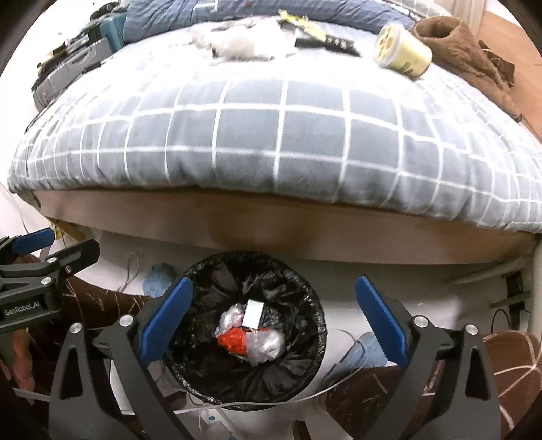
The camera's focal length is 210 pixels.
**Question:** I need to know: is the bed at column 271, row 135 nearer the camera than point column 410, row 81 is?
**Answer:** yes

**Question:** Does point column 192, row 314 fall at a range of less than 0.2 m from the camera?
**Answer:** no

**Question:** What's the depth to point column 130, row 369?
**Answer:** about 0.039 m

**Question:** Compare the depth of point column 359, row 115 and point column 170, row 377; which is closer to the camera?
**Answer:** point column 359, row 115

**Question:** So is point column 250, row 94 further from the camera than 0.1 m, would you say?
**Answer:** yes

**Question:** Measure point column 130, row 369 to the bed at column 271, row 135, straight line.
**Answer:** about 0.155 m

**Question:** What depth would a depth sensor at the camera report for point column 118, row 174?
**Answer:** about 0.163 m

